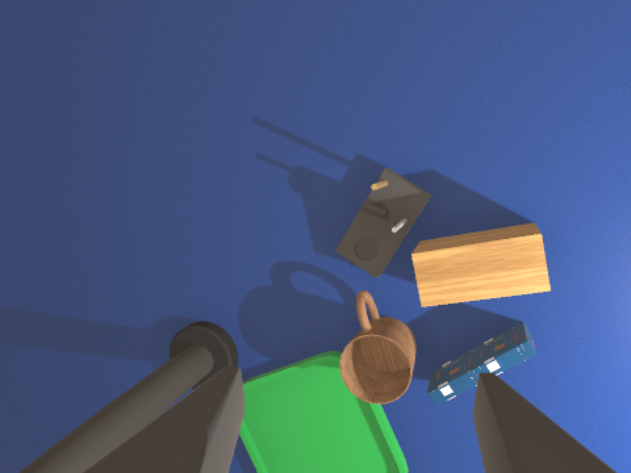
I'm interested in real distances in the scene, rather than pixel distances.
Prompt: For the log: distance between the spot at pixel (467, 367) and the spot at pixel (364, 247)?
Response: approximately 6.7 inches

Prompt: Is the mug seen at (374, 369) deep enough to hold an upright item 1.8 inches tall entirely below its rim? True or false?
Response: true

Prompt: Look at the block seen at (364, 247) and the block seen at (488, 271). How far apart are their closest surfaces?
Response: approximately 0.7 inches

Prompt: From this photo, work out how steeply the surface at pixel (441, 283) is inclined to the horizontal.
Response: approximately 0°

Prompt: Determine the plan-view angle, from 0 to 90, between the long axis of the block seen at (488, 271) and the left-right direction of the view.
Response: approximately 13°

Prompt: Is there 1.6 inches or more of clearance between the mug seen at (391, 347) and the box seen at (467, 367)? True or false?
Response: false

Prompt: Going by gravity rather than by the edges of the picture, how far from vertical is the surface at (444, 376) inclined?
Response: approximately 1°

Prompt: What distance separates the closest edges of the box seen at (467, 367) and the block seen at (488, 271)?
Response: approximately 2.0 inches

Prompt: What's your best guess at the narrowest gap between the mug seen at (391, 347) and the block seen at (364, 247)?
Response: approximately 0.7 inches

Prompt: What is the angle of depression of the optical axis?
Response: approximately 68°

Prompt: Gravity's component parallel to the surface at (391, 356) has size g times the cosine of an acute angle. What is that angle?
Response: approximately 90°

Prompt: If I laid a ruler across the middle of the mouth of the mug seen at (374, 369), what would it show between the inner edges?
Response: approximately 2.9 inches

